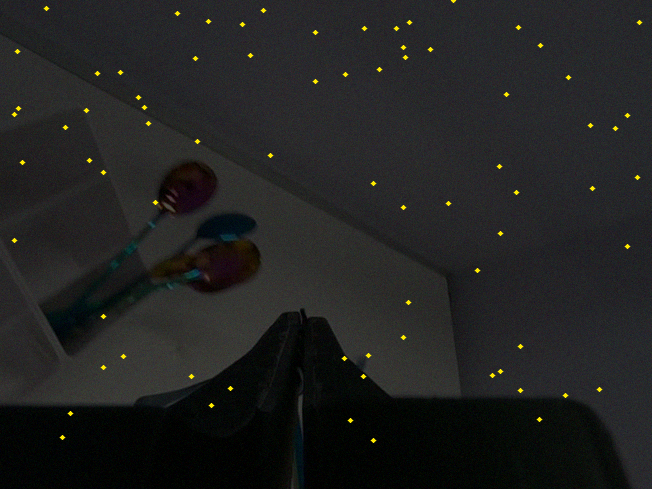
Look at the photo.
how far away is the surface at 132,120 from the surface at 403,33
302 mm

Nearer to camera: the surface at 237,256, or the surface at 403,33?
the surface at 237,256

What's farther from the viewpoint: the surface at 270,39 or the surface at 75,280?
the surface at 270,39

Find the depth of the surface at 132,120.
527 mm

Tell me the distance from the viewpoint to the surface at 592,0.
467 mm

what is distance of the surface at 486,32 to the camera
497 mm

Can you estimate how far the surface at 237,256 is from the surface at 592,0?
414 mm

